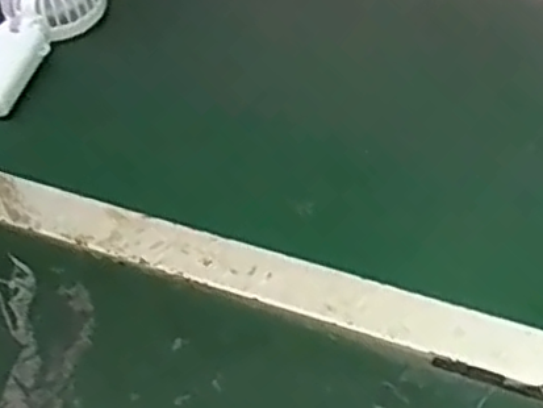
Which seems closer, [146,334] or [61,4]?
[146,334]

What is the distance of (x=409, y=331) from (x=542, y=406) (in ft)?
0.29

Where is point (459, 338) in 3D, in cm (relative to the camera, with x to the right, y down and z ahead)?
(11.7, 8.4, 56.2)

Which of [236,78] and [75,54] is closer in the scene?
[75,54]

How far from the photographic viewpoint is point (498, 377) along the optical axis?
542mm

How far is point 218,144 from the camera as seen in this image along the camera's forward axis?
0.97 metres

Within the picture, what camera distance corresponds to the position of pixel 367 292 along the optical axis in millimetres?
581

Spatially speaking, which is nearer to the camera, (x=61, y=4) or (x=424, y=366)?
(x=424, y=366)

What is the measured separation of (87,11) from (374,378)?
1.341 ft

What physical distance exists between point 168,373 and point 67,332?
71 mm

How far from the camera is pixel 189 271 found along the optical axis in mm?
601

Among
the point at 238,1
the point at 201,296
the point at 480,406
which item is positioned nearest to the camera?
the point at 480,406

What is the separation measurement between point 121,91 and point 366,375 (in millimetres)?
422

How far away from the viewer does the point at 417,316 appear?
1.869 feet

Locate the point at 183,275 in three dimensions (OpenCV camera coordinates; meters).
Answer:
(-0.058, 0.047, 0.601)

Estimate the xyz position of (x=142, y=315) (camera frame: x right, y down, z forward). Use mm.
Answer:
(-83, 71, 582)

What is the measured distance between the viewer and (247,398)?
0.54 m

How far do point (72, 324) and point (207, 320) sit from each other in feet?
0.28

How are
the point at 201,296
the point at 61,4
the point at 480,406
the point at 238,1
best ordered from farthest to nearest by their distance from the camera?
the point at 238,1 > the point at 61,4 > the point at 201,296 > the point at 480,406

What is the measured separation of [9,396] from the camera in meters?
0.53

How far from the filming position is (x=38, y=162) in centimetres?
86.3

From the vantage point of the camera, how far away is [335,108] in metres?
1.02

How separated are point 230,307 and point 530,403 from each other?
19.2 centimetres
